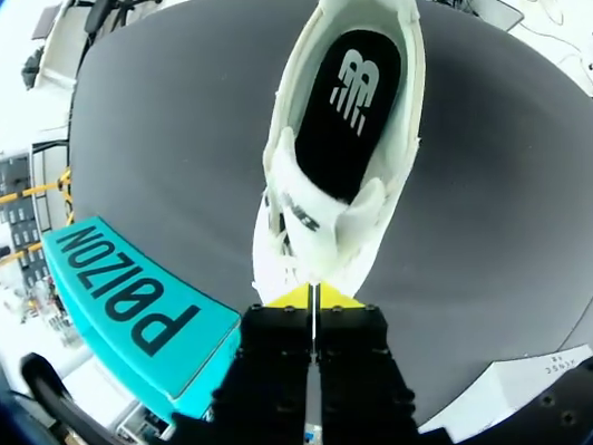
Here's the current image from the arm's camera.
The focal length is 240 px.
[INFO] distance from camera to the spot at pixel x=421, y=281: 20.9 cm
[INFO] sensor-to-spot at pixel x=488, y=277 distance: 18.5 cm
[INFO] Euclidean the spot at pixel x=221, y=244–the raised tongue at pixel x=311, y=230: 18.6 cm
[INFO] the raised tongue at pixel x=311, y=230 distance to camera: 11.2 cm
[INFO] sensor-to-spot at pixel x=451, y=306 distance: 20.7 cm
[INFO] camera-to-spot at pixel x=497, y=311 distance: 19.0 cm
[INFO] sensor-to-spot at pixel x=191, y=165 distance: 25.2 cm
